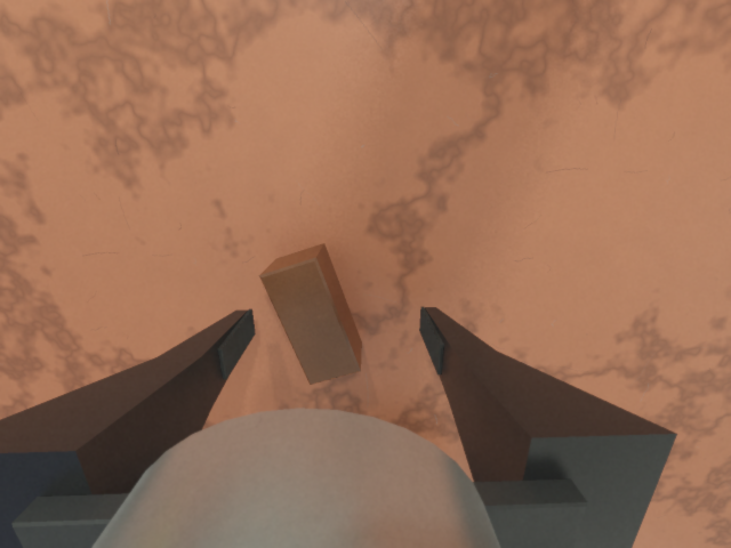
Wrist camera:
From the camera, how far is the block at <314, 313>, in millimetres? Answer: Close to 151 mm.
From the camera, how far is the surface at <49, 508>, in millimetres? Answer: Close to 62 mm.
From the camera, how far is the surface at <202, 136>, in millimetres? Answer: Close to 154 mm.
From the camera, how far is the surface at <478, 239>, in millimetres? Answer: Close to 170 mm.
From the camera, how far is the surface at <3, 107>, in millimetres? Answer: Close to 151 mm.
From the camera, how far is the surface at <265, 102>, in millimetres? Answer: Close to 149 mm.
